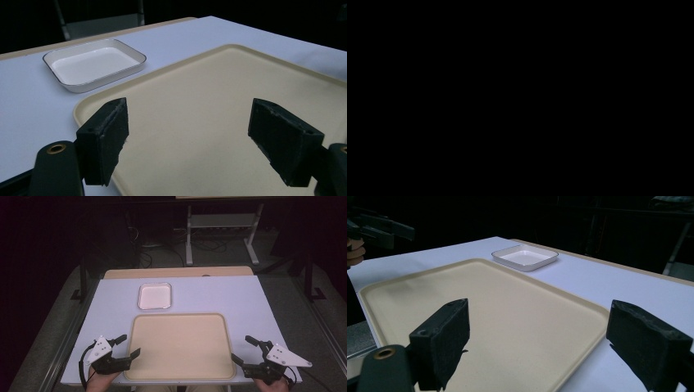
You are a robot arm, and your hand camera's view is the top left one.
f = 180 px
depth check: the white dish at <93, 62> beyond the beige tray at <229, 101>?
yep

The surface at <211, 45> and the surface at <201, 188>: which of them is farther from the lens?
surface at <211, 45>

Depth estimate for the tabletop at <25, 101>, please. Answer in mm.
247

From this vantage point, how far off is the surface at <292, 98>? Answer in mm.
279

